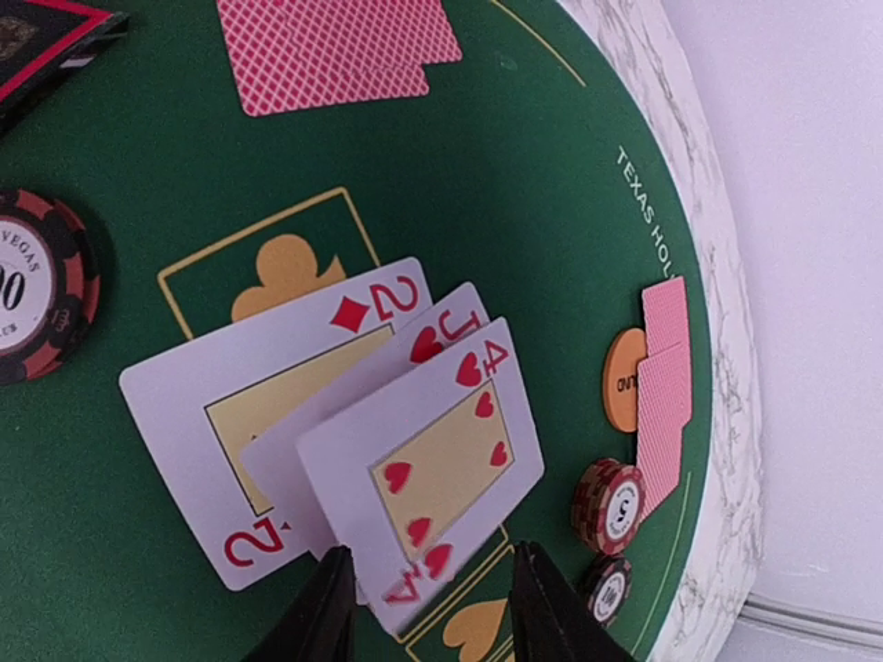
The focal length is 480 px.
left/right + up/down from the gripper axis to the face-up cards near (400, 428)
0.4 in left / 0.3 in up.
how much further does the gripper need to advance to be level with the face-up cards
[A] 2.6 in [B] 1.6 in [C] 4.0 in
B
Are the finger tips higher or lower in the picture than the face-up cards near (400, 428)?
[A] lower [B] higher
A
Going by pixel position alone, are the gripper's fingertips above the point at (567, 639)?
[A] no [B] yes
B
